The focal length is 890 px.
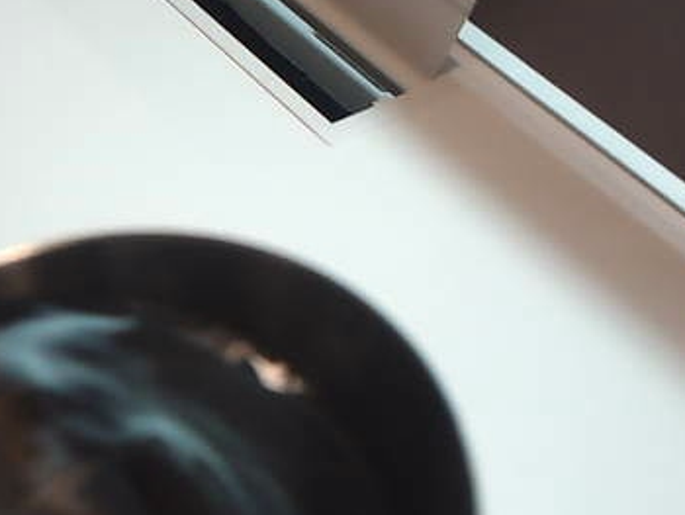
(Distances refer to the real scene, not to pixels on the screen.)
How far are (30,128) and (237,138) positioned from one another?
0.10 m

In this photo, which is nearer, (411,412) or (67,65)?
(411,412)

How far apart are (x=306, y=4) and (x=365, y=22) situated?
0.04 meters

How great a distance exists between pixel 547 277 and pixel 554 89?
0.17 metres

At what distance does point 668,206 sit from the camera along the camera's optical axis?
20.87 inches

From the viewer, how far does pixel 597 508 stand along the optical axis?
37.0cm

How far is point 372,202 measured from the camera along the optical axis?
45.9 centimetres

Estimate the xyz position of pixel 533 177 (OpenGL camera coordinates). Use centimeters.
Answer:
(10.7, 4.5, -51.3)

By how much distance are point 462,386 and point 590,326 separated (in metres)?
0.09

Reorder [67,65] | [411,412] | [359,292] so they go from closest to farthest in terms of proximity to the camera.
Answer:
[411,412] → [359,292] → [67,65]

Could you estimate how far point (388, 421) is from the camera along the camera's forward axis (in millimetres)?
374

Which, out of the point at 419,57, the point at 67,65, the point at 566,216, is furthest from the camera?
the point at 419,57

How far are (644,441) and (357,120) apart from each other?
226 mm

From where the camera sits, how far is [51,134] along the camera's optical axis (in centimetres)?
42.6

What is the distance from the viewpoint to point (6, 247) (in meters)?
0.37

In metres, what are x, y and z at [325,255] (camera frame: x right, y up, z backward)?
(-0.008, 0.001, -0.422)

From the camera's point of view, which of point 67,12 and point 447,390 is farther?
point 67,12

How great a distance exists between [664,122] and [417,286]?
6.79 inches

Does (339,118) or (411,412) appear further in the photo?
(339,118)

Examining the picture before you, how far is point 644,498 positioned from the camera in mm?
381

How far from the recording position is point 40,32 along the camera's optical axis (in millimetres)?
476

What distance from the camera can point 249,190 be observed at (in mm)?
439

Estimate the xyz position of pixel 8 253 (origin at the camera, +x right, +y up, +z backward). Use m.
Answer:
(-0.142, 0.002, -0.371)
